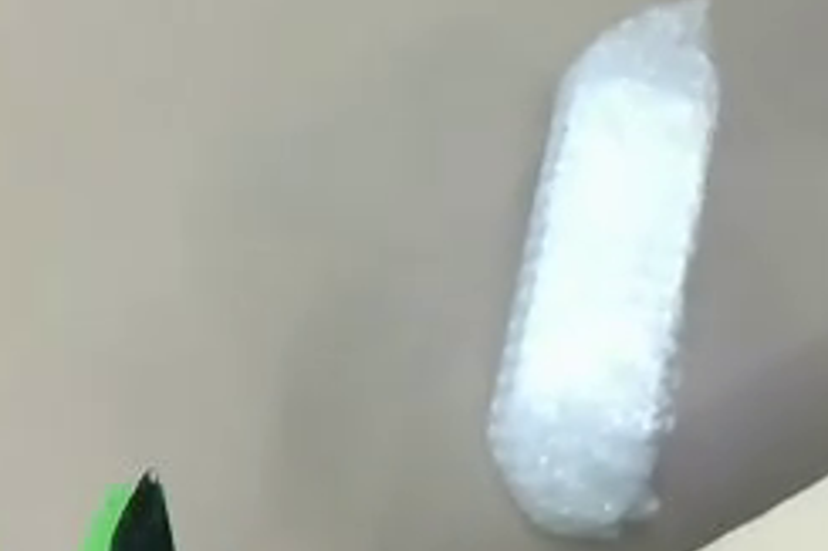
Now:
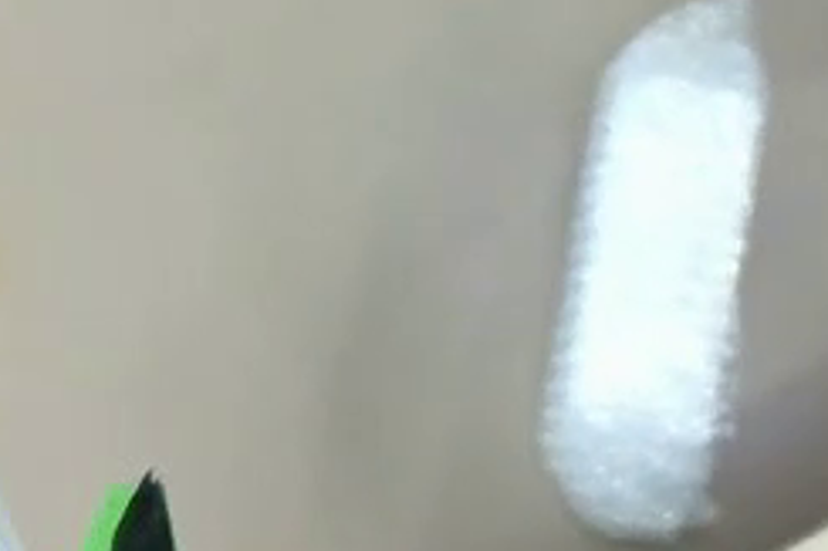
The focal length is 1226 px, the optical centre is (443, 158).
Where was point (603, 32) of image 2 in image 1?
[563, 39]
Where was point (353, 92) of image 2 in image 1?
[317, 90]
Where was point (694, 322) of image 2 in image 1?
[641, 317]
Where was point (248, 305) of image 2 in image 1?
[206, 295]
